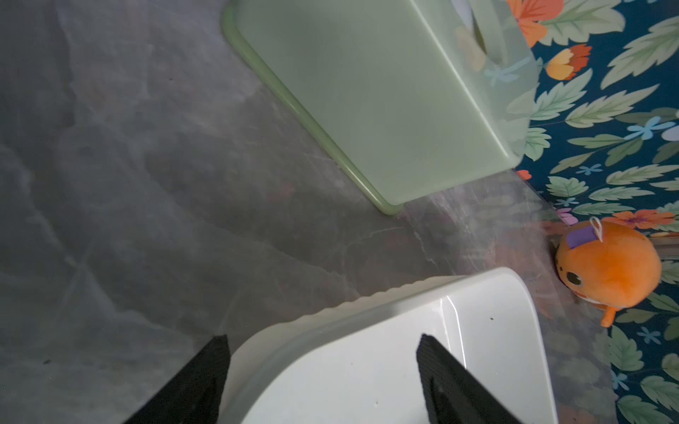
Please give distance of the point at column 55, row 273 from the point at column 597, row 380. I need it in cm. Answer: 73.2
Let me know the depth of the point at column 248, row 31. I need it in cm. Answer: 15.0
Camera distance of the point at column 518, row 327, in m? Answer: 0.187
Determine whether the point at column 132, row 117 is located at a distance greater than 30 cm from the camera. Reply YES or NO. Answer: NO.
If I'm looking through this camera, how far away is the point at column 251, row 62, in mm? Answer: 159
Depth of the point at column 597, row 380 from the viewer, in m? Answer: 0.426
